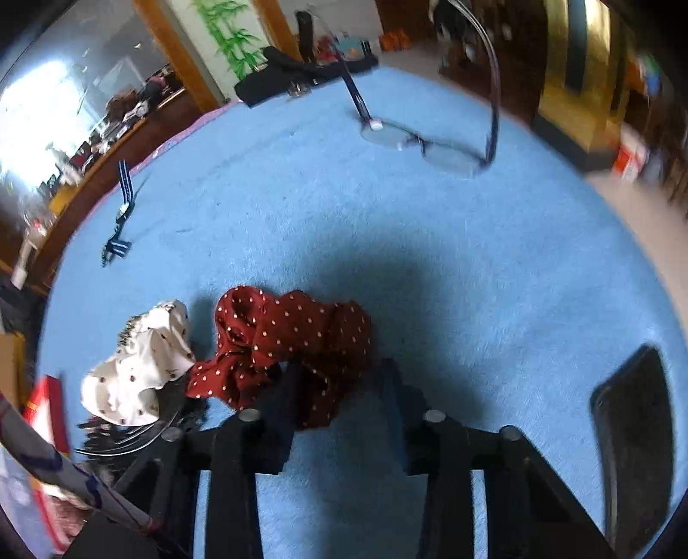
The red polka-dot scrunchie seen at column 288, row 331 and the point at column 400, row 258 differ in depth, and the closer of them is the red polka-dot scrunchie seen at column 288, row 331.
Measured from the camera, the point at column 536, row 281 is 4.9 inches away.
The z-distance from the camera to the point at column 369, row 127 is 8.9 inches.
In this image, the depth of the point at column 534, row 362 is roughly 4.2 inches.
Seen from the camera, of the point at column 509, row 331 and the point at column 490, row 137 the further one is the point at column 490, row 137.
Looking through the camera, the point at column 477, row 89 is about 9.2 inches away.
